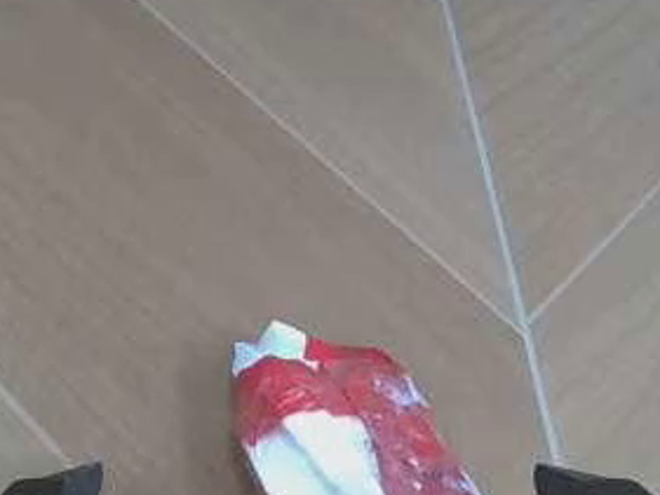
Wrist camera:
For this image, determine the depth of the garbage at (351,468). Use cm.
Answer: Approx. 22.7 centimetres
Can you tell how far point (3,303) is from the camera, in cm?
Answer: Approx. 25.9 centimetres
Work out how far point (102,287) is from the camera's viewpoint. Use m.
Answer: Approx. 0.274 metres
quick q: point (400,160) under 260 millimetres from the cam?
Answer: No
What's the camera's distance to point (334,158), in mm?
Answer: Approx. 345 millimetres
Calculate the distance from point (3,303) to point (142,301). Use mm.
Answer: Approx. 41 millimetres
